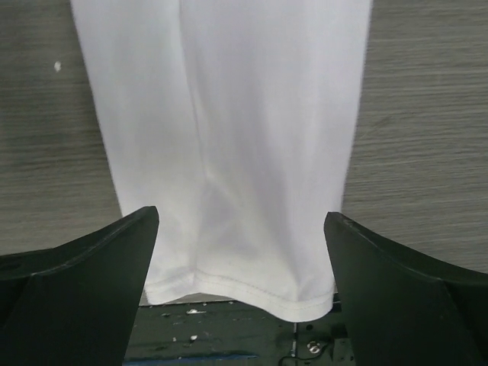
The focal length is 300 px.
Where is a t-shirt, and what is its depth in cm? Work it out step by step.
Pixel: (227, 99)
Edge pixels: (108, 160), (348, 160)
Apparent size = 348 - 108 = 240 px
True size ≈ 17.2 cm
Distance from the camera = focal length * true size / apparent size = 300 * 17.2 / 240 = 21.5 cm
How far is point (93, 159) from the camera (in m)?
0.210
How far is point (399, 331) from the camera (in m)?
0.078
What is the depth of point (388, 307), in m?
0.084
